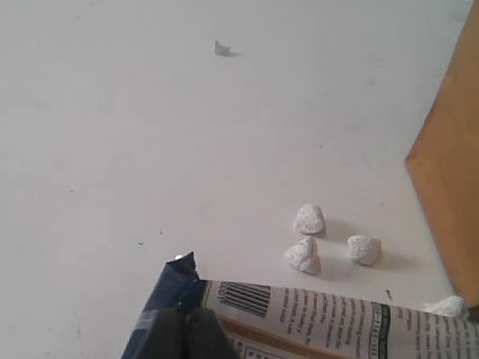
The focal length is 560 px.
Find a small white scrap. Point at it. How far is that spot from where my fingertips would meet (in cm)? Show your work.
Where the fingertips would meet: at (185, 349), depth ~ 12.0 cm
Small white scrap: at (366, 248), depth ~ 28.9 cm
Forward = object depth - fingertip depth = 28.9 - 12.0 = 16.9 cm
Right of the fingertips ~ 9.6 cm
Down from the fingertips ~ -0.7 cm
Distance = sqrt(forward**2 + right**2 + down**2) = sqrt(16.9**2 + 9.6**2 + (-0.7)**2) = 19.4 cm
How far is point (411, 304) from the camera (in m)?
0.27
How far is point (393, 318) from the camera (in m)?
0.18
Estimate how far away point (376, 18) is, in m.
0.51
